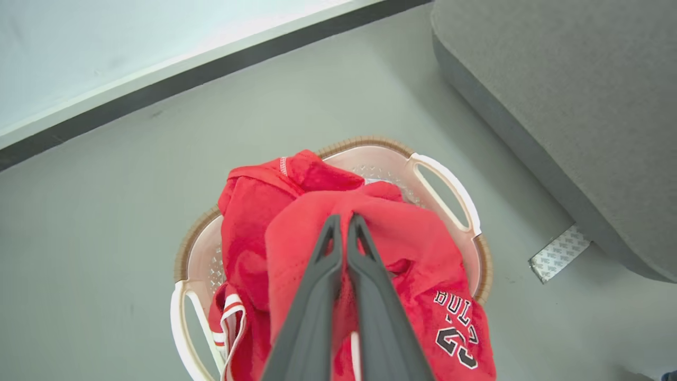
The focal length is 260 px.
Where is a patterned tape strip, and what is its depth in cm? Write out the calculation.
Pixel: (559, 253)
Opposite edges: (550, 242), (567, 264)
Apparent size = sqrt((567 - 550)^2 + (264 - 242)^2) = 28 px
Real size: about 4.4 cm
Depth = focal length * real size / apparent size = 260 * 4.4 / 28 = 40.9 cm
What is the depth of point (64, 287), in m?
0.40
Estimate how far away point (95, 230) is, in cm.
43.3
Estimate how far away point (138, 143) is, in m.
0.50
